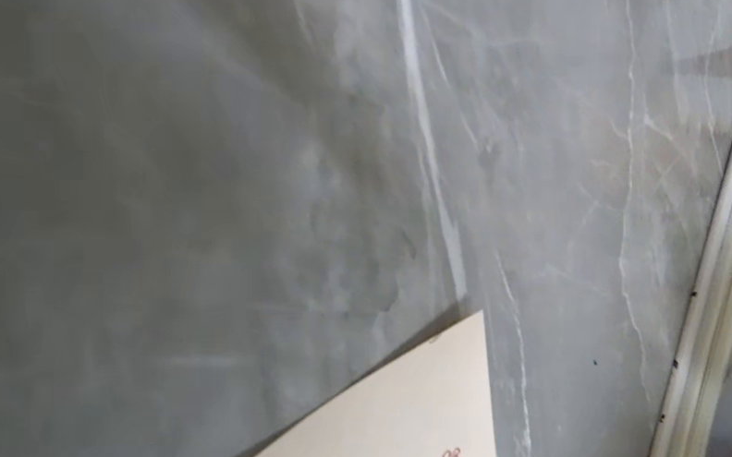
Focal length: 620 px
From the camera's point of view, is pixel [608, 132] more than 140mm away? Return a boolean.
True
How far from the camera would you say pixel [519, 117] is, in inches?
6.6in
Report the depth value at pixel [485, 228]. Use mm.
159mm
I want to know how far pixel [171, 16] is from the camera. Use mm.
102mm
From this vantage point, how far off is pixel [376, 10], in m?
0.130m
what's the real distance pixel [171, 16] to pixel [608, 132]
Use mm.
151mm
